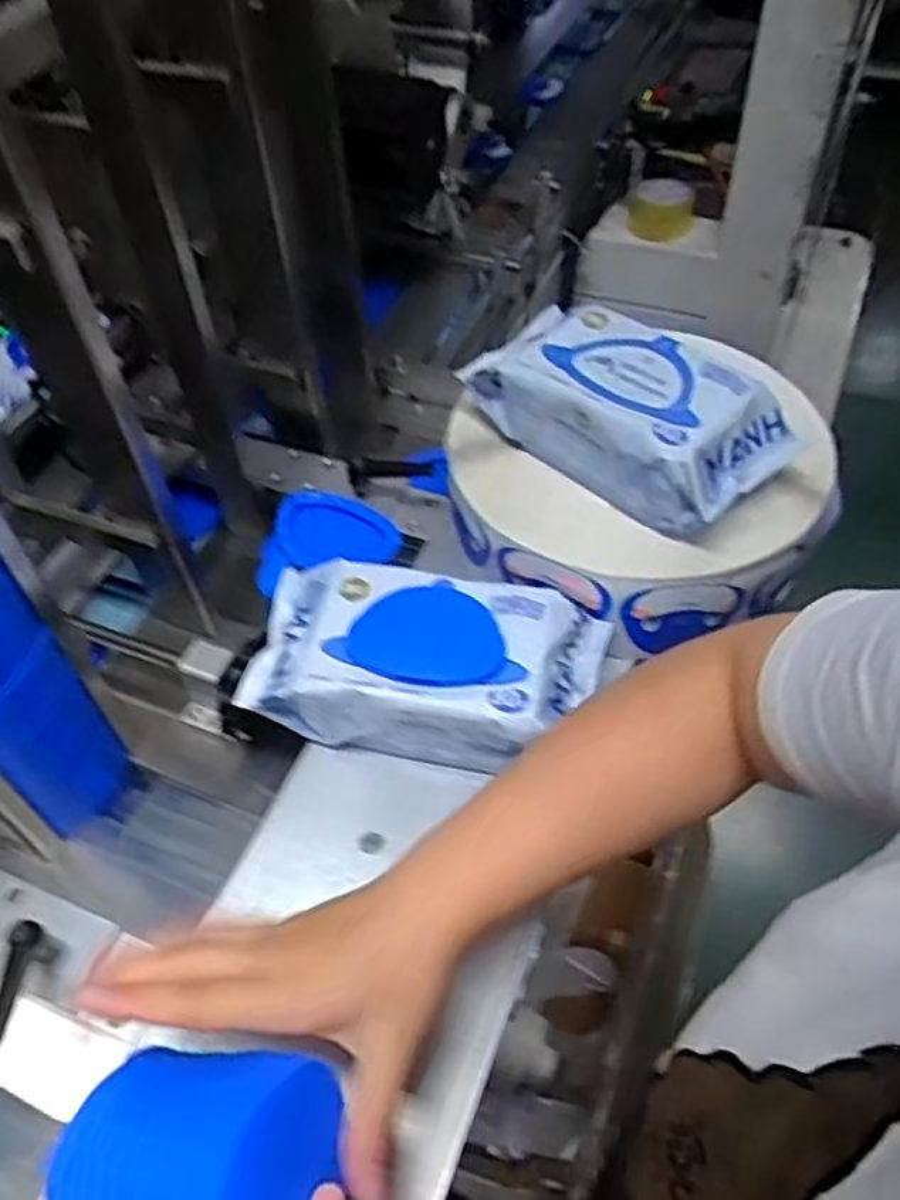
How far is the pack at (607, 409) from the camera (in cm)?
62.8
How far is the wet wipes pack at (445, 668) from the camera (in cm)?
58.2
